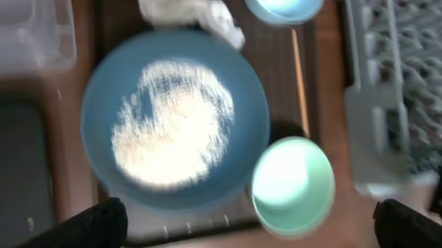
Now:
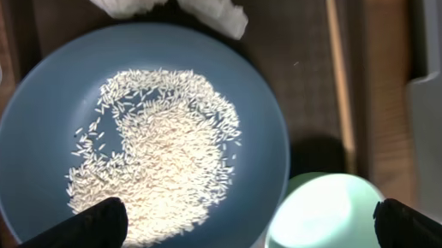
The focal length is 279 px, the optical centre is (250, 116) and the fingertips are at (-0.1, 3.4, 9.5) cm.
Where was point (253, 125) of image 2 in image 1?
[244, 107]
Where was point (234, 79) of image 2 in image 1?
[234, 74]
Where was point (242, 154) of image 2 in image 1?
[235, 127]
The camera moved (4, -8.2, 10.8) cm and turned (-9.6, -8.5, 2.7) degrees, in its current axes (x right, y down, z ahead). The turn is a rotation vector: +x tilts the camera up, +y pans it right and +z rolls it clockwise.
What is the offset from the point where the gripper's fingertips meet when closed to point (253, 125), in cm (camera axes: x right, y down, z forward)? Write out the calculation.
In image 1: (244, 107)
Lens distortion: small
Without the rotation = (244, 107) rotated by (9.6, 8.5, -2.7) degrees = (284, 58)
Shift in y = 58 - 125 = -67 px
Pixels from centre = 58 - 116 = -58 px
Depth = (focal length × move down - pixels from centre × move ahead) / shift = (279 × (-8.2) - (-58) × 10.8) / (-67) = (-2287.8 - (-626.4)) / (-67) = -1661.4 / (-67) = 24.8 cm
Right of the camera = (x - centre x) × depth / focal length = (253 - 250) × 24.8 / 279 = 0.3 cm
Down from the camera = (y - centre y) × depth / focal length = (125 - 116) × 24.8 / 279 = 0.8 cm
From the fingertips = (right, down, depth) - fingertips = (0.3, 0.8, 24.8) - (-0.1, 3.4, 9.5) = (0.4, -2.6, 15.3) cm
Between the fingers? no
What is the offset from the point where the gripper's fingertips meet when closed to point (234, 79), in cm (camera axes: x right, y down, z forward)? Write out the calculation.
In image 1: (234, 74)
Lens distortion: small
Without the rotation = (234, 74) rotated by (9.6, 8.5, -2.7) degrees = (273, 24)
Shift in y = 24 - 79 = -55 px
Pixels from centre = 24 - 116 = -92 px
Depth = (focal length × move down - pixels from centre × move ahead) / shift = (279 × (-8.2) - (-92) × 10.8) / (-55) = (-2287.8 - (-993.6)) / (-55) = -1294.2 / (-55) = 23.5 cm
Right of the camera = (x - centre x) × depth / focal length = (234 - 250) × 23.5 / 279 = -1.3 cm
Down from the camera = (y - centre y) × depth / focal length = (79 - 116) × 23.5 / 279 = -3.1 cm
From the fingertips = (right, down, depth) - fingertips = (-1.3, -3.1, 23.5) - (-0.1, 3.4, 9.5) = (-1.2, -6.5, 14.0) cm
Between the fingers? no
